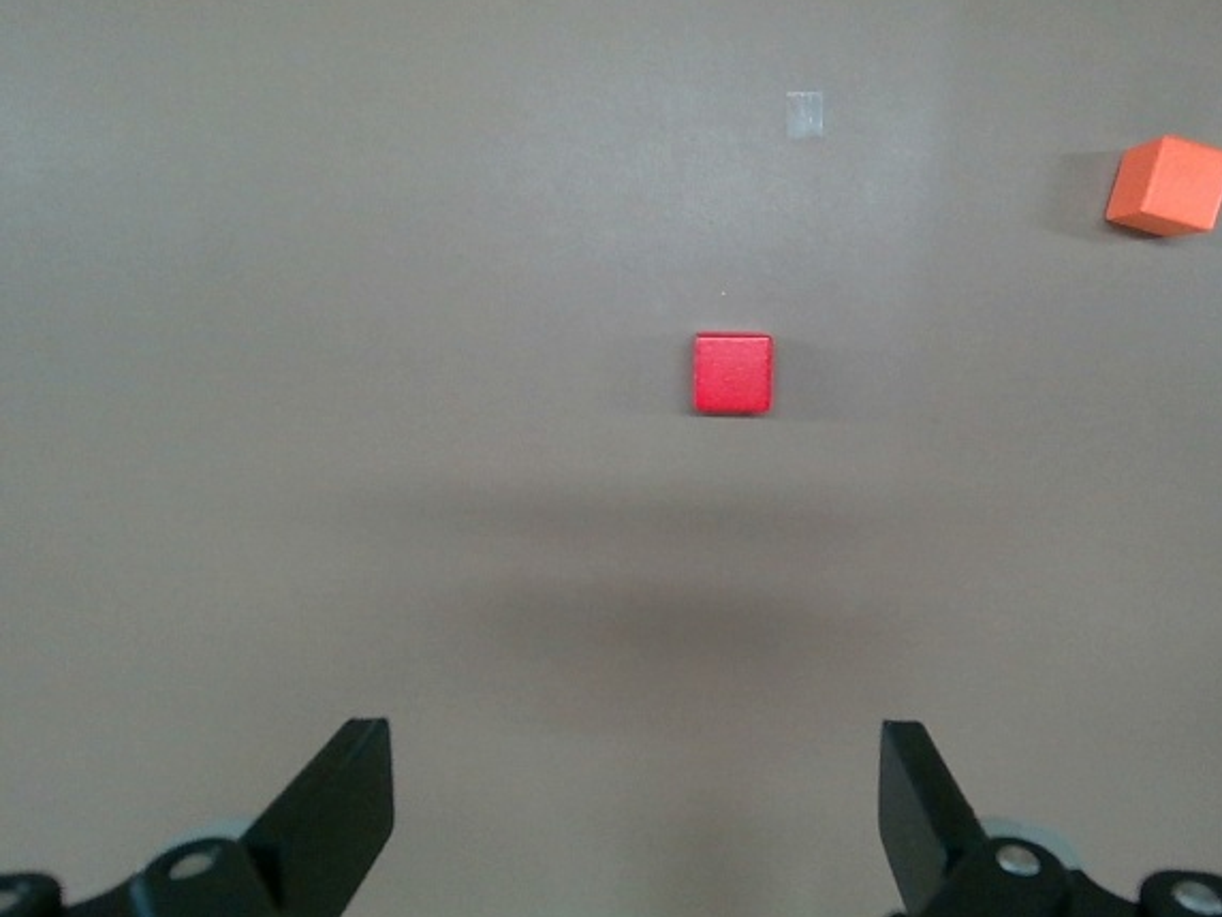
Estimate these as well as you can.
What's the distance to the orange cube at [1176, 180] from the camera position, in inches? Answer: Approximately 20.4 inches.
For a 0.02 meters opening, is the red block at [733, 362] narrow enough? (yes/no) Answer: no
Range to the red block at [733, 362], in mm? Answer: I'd estimate 535 millimeters.
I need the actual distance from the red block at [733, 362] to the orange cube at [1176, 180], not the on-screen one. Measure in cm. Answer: It's about 30.1 centimeters.
